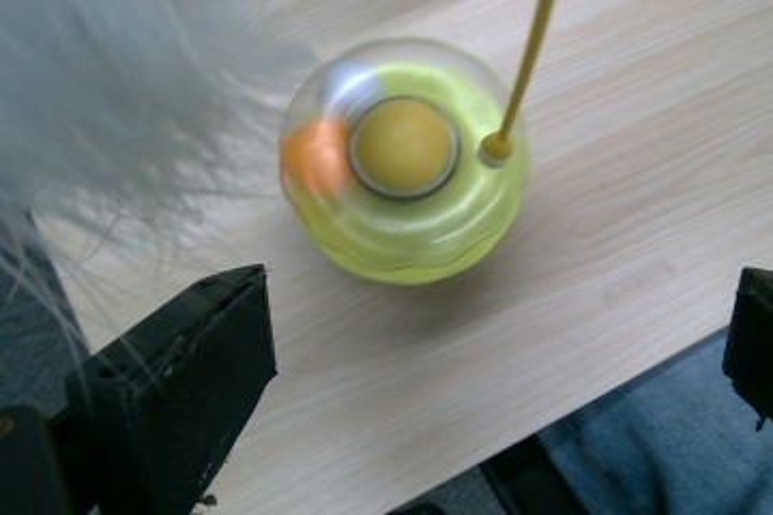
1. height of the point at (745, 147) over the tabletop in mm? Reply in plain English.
It's 0 mm up.
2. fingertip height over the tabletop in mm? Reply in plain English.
I'd estimate 96 mm.
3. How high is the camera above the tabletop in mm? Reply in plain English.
The camera is at 207 mm.
